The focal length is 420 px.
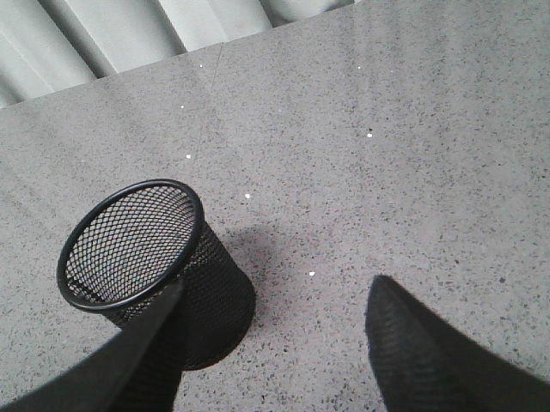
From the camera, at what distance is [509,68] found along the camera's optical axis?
37.4 cm

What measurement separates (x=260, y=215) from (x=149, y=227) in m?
0.096

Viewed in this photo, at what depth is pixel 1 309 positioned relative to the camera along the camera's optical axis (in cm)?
37.5

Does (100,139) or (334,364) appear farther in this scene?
(100,139)

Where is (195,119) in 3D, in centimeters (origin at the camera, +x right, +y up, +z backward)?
(-9.6, 8.9, -48.6)

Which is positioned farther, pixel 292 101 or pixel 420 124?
pixel 292 101

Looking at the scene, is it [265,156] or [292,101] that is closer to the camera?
[265,156]

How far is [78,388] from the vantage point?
6.8 cm

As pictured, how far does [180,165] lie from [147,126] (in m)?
0.106

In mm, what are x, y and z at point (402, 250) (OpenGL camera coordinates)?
(85, -36, -289)

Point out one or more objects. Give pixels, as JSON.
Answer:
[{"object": "bucket", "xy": [155, 267]}]

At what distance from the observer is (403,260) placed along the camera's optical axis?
283mm

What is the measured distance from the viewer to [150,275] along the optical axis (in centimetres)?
30.6

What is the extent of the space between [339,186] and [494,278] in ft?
0.438

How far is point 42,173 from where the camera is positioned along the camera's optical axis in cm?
51.3

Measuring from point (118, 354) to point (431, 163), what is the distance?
0.299m

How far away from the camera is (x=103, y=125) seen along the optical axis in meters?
0.546

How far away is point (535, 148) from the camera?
0.310 metres
